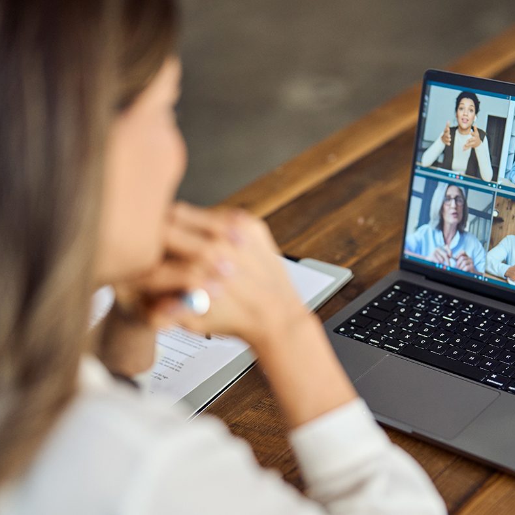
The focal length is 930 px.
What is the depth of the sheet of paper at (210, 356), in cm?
106.7
